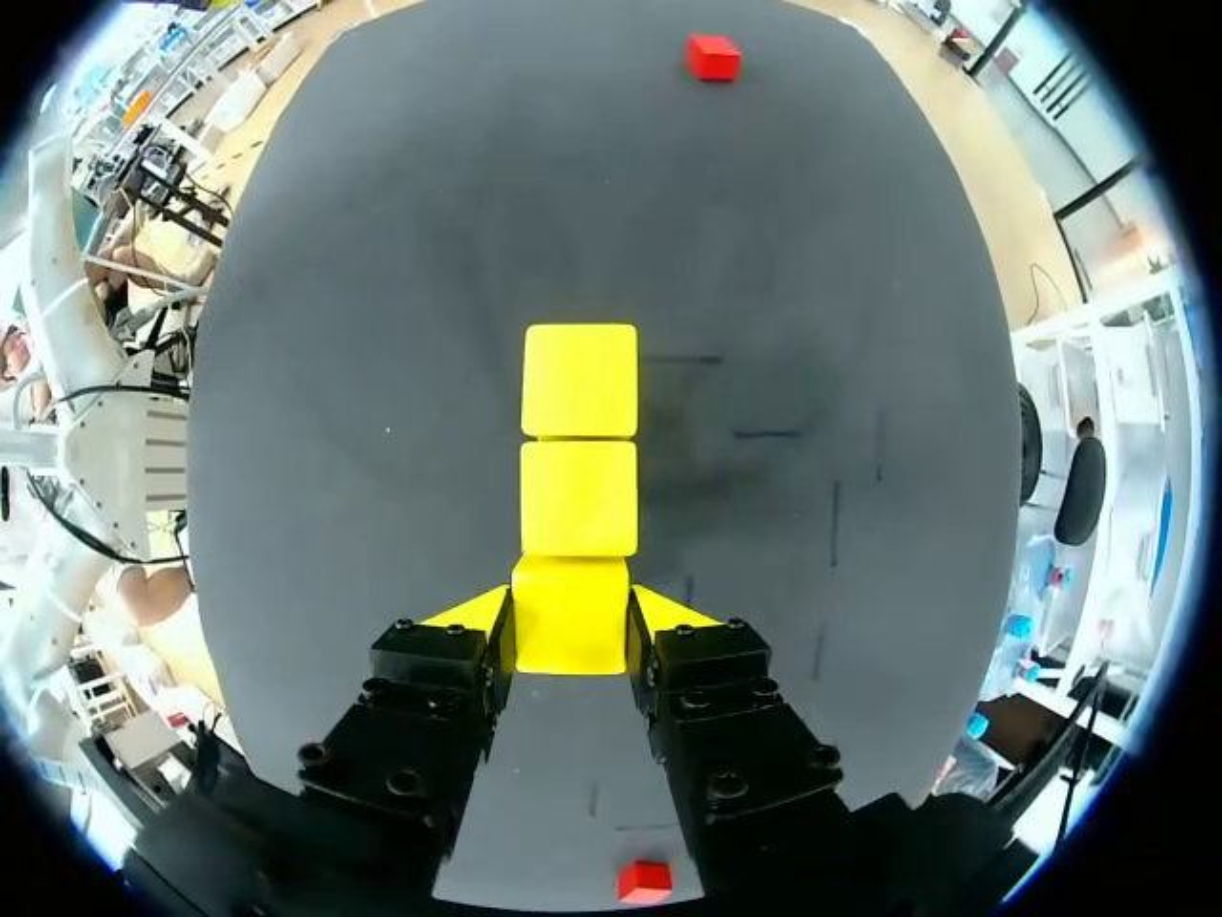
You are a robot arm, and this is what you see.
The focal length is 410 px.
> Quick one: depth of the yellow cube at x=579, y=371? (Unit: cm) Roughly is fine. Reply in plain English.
In camera coordinates, the yellow cube at x=579, y=371 has a depth of 11 cm.
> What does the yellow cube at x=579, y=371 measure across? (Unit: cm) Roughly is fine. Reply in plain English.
The yellow cube at x=579, y=371 is approximately 3 cm in width.
